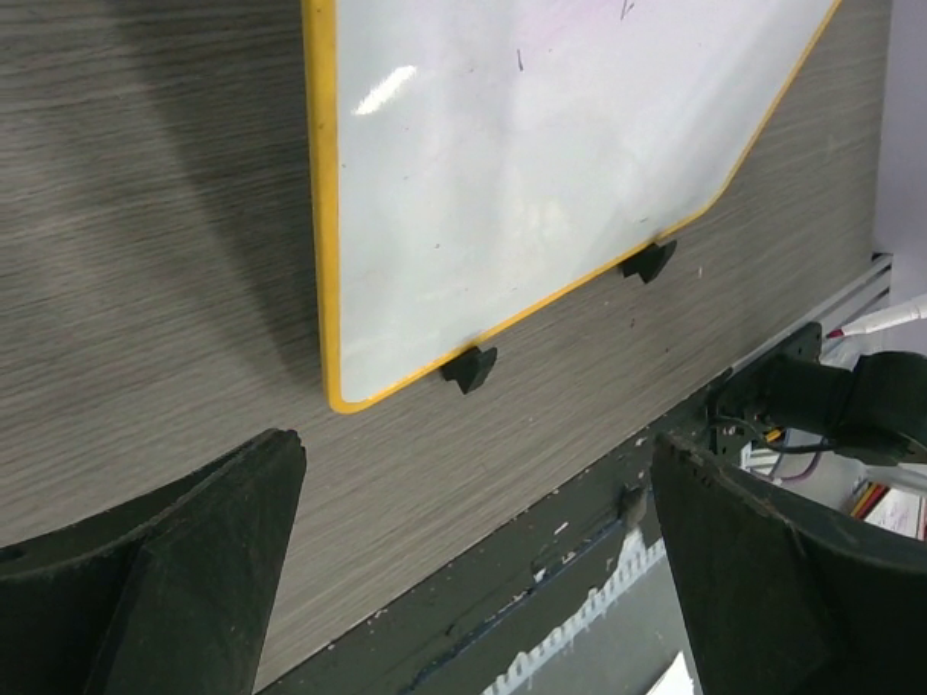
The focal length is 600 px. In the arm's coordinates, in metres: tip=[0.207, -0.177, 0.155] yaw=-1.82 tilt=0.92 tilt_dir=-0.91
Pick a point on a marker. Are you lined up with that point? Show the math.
Marker: pixel (926, 305)
Going straight down, the gripper lands at: (269, 361)
Offset right in the image ≈ 0.214 m
Offset up in the image ≈ 0.026 m
Image right, in the arm's axes = (cos(yaw), sin(yaw)) = (cos(-1.82), sin(-1.82)) = (-0.247, -0.969)
Image up, in the arm's axes = (-sin(yaw), cos(yaw)) = (0.969, -0.247)
Move = offset right × image right + offset up × image up = 0.214 × (-0.247, -0.969) + 0.026 × (0.969, -0.247) = (-0.028, -0.214) m
Goal = tip + move = (0.207, -0.177) + (-0.028, -0.214) = (0.179, -0.391) m
Distance to move = √((-0.028)² + (-0.214)²) = 0.216 m
Lined up (within 0.02 m)? 0.216 ≥ 0.02, so no
